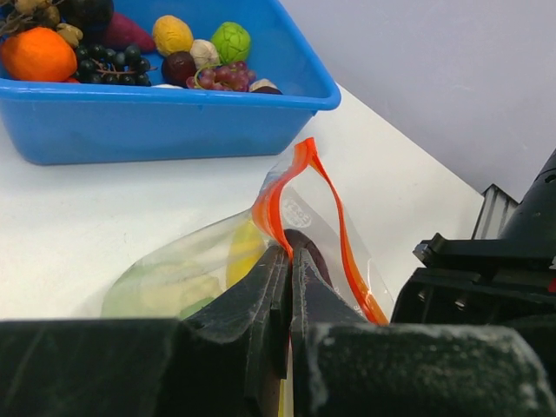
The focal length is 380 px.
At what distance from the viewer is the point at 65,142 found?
0.39 metres

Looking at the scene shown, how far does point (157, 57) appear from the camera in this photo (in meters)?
0.59

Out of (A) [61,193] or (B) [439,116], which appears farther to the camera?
(B) [439,116]

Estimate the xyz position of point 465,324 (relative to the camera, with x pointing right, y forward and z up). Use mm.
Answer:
(87, 167, -54)

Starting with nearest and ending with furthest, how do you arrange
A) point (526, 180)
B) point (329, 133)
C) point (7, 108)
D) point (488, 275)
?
1. point (488, 275)
2. point (7, 108)
3. point (329, 133)
4. point (526, 180)

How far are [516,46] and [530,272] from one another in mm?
640

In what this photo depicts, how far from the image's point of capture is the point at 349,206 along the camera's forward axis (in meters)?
0.56

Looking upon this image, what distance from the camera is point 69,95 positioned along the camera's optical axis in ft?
1.08

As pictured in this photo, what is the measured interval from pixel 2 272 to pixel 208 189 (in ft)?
0.72

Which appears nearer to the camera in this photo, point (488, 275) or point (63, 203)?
point (488, 275)

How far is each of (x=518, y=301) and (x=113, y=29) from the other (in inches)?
22.85

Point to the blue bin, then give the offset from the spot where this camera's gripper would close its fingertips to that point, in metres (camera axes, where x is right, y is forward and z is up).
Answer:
(148,122), offset (-0.140, 0.252, 0.108)

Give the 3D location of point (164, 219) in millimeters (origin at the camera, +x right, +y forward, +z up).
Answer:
(-127, 434, -12)

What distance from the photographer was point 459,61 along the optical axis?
2.203 feet

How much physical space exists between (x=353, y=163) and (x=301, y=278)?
0.54m

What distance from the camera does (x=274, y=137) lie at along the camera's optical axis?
1.676 ft

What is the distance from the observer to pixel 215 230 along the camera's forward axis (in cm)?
43.9

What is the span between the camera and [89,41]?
508 mm
